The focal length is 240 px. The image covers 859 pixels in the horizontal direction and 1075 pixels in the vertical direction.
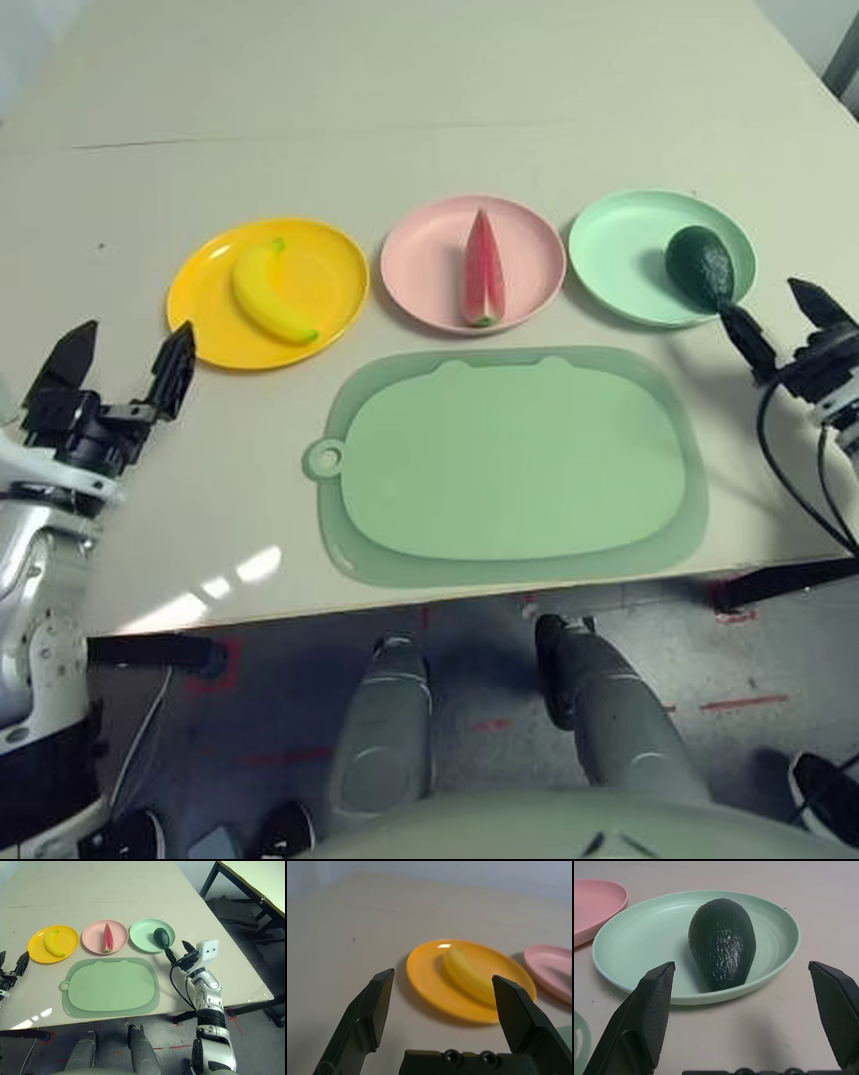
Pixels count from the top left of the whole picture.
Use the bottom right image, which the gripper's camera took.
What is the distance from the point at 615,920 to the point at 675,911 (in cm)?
7.2

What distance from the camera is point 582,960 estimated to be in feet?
0.760

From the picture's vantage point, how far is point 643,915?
0.885ft

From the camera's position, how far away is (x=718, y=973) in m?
0.170

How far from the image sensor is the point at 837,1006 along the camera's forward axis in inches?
3.74

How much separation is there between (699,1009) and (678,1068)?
1.86 inches

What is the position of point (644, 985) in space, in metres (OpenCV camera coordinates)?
(-0.030, 0.007, 0.101)

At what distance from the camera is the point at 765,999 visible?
18.8 centimetres

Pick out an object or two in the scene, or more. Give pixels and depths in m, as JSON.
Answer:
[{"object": "avocado", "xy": [723, 943], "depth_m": 0.178}]

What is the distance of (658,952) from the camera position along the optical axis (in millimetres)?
233

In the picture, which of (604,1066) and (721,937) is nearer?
(604,1066)

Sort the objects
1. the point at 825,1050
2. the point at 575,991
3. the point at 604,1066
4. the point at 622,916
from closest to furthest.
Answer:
the point at 604,1066
the point at 825,1050
the point at 575,991
the point at 622,916

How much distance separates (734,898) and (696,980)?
0.126 meters

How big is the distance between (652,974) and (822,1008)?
0.081m

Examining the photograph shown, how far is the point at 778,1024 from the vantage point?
169 millimetres

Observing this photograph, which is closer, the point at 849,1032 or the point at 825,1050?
the point at 849,1032

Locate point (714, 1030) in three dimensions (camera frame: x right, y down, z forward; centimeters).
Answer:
(-0.1, 4.4, 16.8)

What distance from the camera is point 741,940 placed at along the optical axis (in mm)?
182
